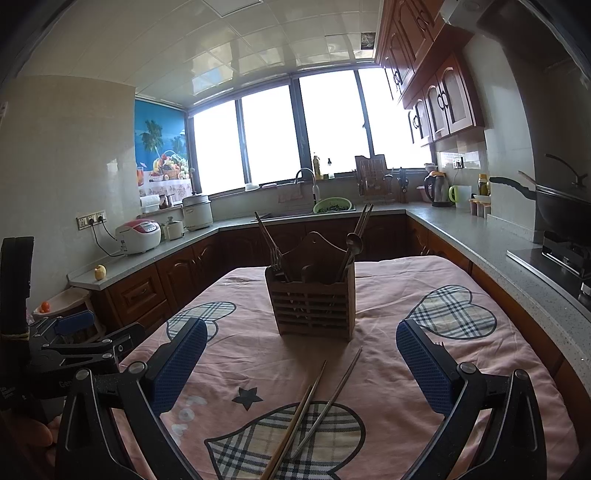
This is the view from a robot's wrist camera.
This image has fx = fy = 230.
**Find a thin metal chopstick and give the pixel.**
(332, 395)

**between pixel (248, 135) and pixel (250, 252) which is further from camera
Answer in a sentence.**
It's pixel (248, 135).

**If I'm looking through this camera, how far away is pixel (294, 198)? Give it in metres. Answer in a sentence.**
The depth is 2.06 m.

